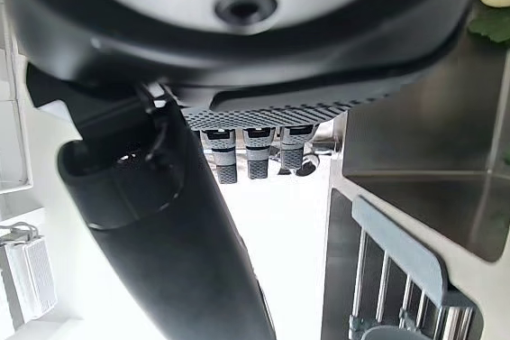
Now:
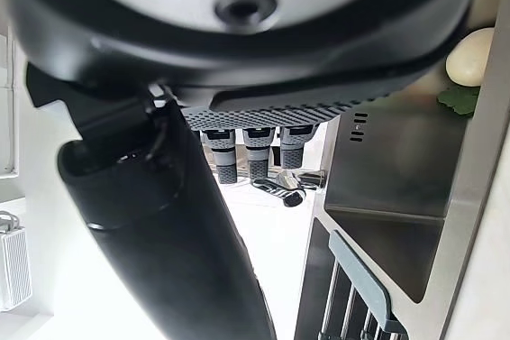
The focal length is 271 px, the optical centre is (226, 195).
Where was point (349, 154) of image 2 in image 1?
[368, 109]
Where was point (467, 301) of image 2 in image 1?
out of view
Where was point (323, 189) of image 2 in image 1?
[340, 154]
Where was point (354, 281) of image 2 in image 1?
[390, 252]
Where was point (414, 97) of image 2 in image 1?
hidden
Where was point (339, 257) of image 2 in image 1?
[367, 226]
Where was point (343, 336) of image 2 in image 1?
[379, 318]
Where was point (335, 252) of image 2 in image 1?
[362, 221]
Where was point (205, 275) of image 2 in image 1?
on the gripper
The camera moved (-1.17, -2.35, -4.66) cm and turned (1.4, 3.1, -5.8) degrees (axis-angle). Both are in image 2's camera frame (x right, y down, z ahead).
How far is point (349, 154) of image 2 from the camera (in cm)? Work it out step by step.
In image 1: (368, 109)
Lens distortion: small
With the camera's turn undone = (368, 109) rotated by (-1.4, -3.1, 5.8) degrees = (356, 132)
Parallax in y = 132 - 154 = -22 px
Pixels from centre = 132 - 195 = -63 px
Depth = (focal length * move down - pixels from centre * move ahead) / parallax = (271 * (-2.35) - (-63) * (-4.66)) / (-22) = (-636.85 - 293.58) / (-22) = -930.43 / (-22) = 42.3 cm
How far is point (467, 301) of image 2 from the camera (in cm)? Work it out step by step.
In image 1: out of view, so can't triangulate
Estimated depth ≈ 15.4 cm
